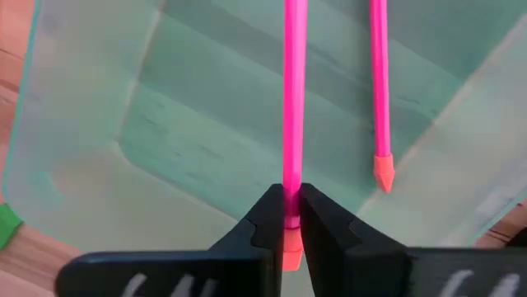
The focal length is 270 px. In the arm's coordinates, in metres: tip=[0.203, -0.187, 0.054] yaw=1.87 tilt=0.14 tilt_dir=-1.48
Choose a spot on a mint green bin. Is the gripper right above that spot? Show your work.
Mint green bin: pixel (145, 160)
Spot straight below the gripper: (300, 144)
Error right in the picture: about -0.107 m
Error up in the picture: about -0.016 m
Picture right, in the arm's axes = (cos(yaw), sin(yaw)) = (cos(1.87), sin(1.87)) = (-0.295, 0.956)
Picture up, in the arm's axes = (-sin(yaw), cos(yaw)) = (-0.956, -0.295)
Move = error right * picture right + error up * picture up = -0.107 * (-0.295, 0.956) + (-0.016) * (-0.956, -0.295) = (0.047, -0.098) m
New position = tip + move = (0.203, -0.187) + (0.047, -0.098) = (0.250, -0.285) m
Distance to move = sqrt(0.047^2 + (-0.098)^2) = 0.109 m
Lined up (within 0.02 m)? 0.109 >= 0.02, so no
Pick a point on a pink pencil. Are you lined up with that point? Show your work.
Pink pencil: pixel (383, 157)
Spot straight below the gripper: (300, 144)
Error right in the picture: about 0.049 m
Error up in the picture: about -0.004 m
Picture right, in the arm's axes = (cos(yaw), sin(yaw)) = (cos(1.87), sin(1.87)) = (-0.295, 0.956)
Picture up, in the arm's axes = (-sin(yaw), cos(yaw)) = (-0.956, -0.295)
Move = error right * picture right + error up * picture up = 0.049 * (-0.295, 0.956) + (-0.004) * (-0.956, -0.295) = (-0.011, 0.048) m
New position = tip + move = (0.203, -0.187) + (-0.011, 0.048) = (0.192, -0.139) m
Distance to move = sqrt((-0.011)^2 + 0.048^2) = 0.049 m
Lined up (within 0.02 m)? 0.049 >= 0.02, so no
